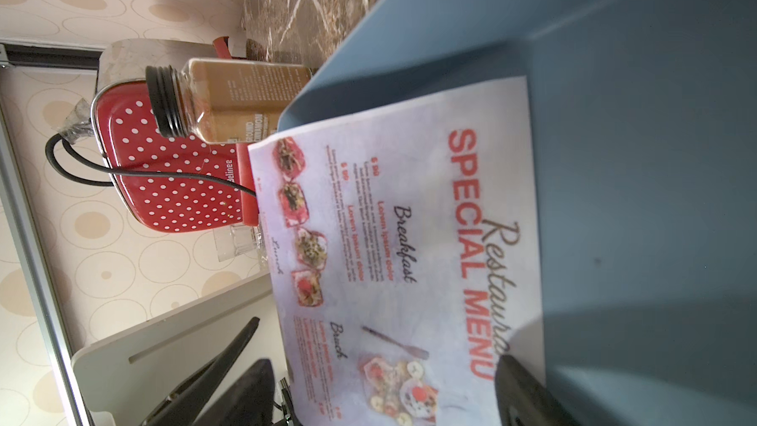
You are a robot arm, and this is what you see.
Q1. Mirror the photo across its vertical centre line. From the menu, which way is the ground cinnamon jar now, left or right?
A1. right

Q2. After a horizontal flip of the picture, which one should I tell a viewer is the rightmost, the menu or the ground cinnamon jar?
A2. the ground cinnamon jar

